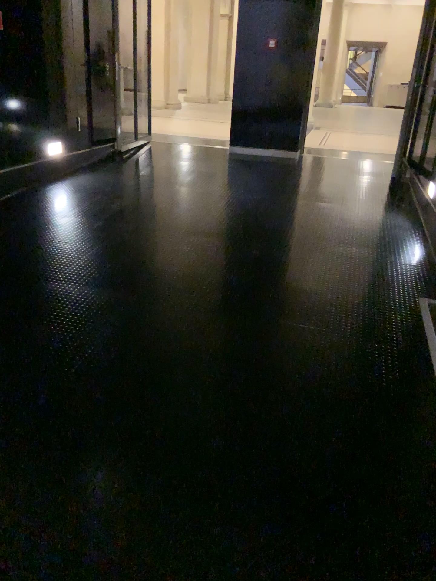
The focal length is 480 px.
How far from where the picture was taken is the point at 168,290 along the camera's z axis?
10.4 feet

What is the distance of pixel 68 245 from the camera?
3832 millimetres

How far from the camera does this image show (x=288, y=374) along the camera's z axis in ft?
7.98

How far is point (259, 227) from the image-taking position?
169 inches

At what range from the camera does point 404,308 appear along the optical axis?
306 cm

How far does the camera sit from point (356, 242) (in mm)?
4031

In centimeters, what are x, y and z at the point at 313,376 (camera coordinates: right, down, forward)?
(48, 46, 242)

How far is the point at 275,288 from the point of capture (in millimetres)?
3268

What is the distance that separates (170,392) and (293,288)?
135 cm

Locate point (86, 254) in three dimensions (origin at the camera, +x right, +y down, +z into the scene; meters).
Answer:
(-1.00, -0.23, 3.68)

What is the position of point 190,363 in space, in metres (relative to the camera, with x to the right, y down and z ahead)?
(-0.14, 0.41, 2.48)

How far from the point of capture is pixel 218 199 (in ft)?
16.4

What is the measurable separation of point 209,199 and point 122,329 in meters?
2.58

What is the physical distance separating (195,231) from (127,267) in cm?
91

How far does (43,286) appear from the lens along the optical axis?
3.15 m
